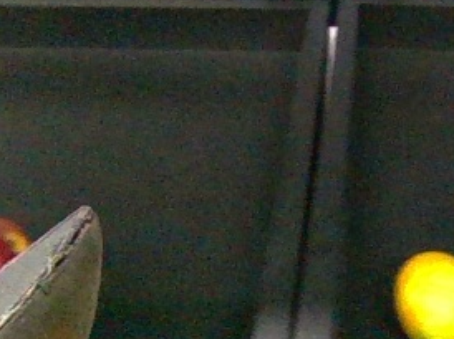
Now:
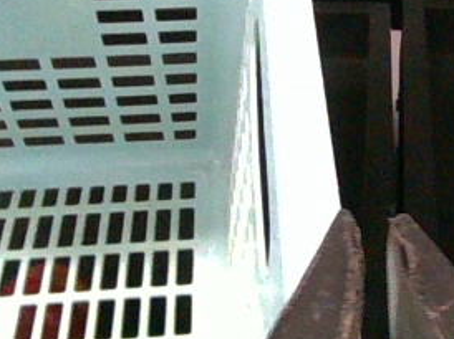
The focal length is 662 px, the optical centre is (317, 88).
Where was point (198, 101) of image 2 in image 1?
moved
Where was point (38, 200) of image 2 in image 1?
moved
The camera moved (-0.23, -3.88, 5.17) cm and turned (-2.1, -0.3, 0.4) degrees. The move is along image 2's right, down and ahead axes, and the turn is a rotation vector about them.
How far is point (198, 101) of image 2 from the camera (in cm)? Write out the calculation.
Same point in image 1: it moved, so can't triangulate
Depth by eye: about 36.6 cm
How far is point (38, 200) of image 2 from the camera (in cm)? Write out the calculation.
Same point in image 1: it moved, so can't triangulate
Depth by eye: about 37.8 cm
